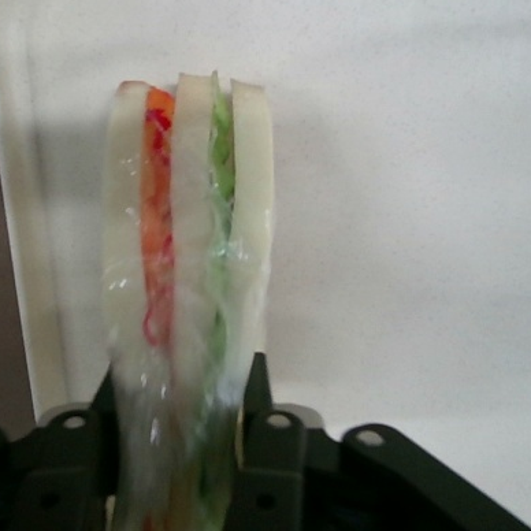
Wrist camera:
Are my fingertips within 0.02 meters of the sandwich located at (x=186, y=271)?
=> No
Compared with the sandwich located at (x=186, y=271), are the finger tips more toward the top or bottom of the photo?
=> Bottom
